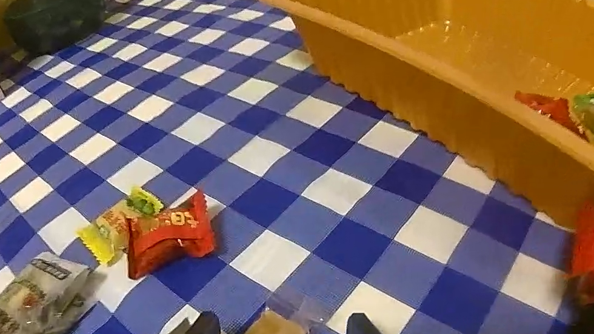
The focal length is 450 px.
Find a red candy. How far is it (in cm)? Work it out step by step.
Pixel: (179, 231)
Opposite edges: (128, 247), (209, 220)
Size in pixels = √((209 − 128)² + (247 − 220)²) = 85 px
Physical size ≈ 4.2 cm
Distance = focal length × physical size / size in pixels = 450 × 4.2 / 85 = 22.2 cm
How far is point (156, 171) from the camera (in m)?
0.268
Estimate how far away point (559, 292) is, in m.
0.174
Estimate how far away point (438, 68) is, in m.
0.193
